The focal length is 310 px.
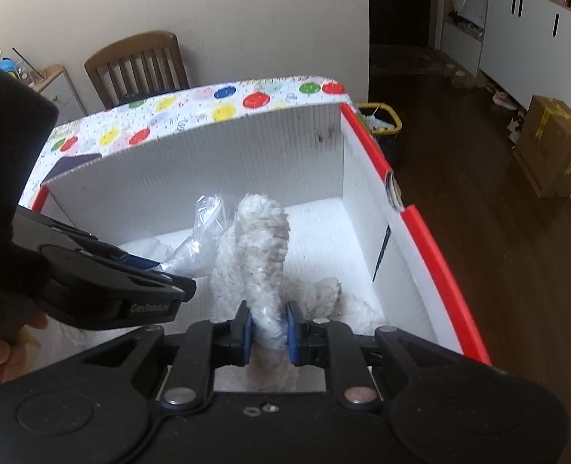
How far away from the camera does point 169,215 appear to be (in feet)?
0.879

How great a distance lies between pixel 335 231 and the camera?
0.878 ft

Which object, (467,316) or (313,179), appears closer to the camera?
(467,316)

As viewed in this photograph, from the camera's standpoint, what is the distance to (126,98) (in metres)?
1.034

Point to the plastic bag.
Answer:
(205, 236)

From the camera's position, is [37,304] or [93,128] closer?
[37,304]

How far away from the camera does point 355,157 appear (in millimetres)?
208

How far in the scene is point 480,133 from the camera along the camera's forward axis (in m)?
1.470

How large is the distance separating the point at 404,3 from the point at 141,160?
2789 mm

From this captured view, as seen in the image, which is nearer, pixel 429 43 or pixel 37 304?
pixel 37 304

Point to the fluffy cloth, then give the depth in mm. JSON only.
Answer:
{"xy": [262, 244], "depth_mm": 149}

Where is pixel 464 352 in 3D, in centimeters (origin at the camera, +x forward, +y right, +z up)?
(10.6, 7.6, -5.0)

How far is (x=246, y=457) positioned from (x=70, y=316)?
8.6 cm

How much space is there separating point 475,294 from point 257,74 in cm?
115.8

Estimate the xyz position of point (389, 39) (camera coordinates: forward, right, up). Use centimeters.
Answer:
(219.5, 93.2, 169.1)

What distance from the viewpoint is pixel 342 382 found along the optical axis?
2.60 inches

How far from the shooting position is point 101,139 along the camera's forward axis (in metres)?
0.434

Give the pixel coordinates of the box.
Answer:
[364, 185]

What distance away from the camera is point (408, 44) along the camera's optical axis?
88.05 inches

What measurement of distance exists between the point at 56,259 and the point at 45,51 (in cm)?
138.1
